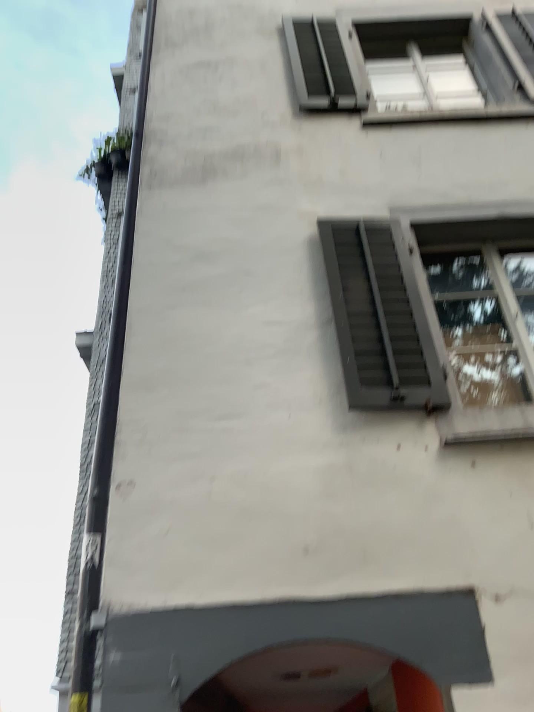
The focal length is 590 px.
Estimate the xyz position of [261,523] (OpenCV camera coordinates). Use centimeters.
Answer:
(-3, 80, 283)

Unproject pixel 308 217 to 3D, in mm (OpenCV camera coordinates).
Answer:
(266, -898, 3889)

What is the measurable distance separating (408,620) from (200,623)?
2.99 feet

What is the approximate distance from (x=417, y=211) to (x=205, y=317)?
1.58 m

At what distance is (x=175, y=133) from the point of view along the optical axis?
4445 mm

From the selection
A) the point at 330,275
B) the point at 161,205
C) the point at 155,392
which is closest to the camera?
the point at 155,392

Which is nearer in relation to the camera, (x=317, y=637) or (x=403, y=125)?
(x=317, y=637)

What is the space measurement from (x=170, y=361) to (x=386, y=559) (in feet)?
5.09

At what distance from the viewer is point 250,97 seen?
15.3 feet

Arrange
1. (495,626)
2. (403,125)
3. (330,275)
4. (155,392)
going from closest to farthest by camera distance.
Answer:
(495,626) → (155,392) → (330,275) → (403,125)

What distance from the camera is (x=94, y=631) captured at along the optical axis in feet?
8.75

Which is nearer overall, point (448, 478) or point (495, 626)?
point (495, 626)

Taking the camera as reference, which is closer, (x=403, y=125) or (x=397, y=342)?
(x=397, y=342)

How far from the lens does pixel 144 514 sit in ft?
9.45

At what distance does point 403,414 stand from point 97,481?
1613mm

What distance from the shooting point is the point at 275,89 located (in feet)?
15.5

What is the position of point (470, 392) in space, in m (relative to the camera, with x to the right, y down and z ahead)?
(1.08, 0.20, 3.19)

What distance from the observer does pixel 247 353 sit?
3357mm

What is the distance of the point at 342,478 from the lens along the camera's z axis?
116 inches

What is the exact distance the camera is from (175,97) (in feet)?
15.4

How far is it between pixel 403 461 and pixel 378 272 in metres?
1.18

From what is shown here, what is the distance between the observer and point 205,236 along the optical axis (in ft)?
12.6

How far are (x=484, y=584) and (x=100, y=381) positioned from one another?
227 centimetres
